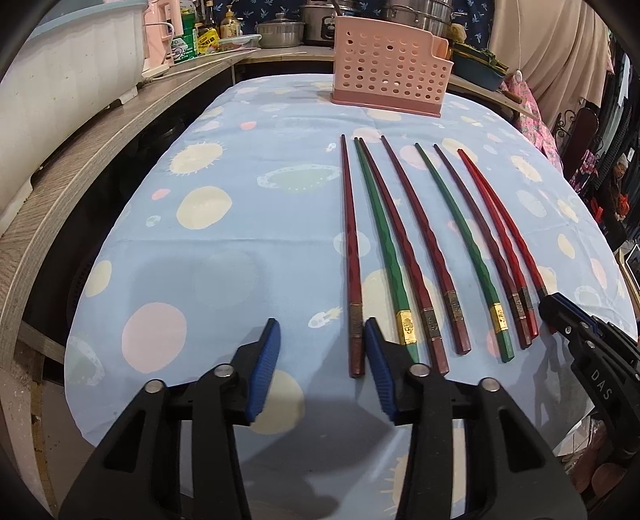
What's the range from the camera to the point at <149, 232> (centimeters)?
16.2 cm

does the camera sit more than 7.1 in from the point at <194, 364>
no

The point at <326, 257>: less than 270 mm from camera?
yes

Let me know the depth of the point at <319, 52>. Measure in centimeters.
56.7 cm

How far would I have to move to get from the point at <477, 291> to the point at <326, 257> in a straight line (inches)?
4.2 in

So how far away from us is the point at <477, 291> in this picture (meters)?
0.142 m

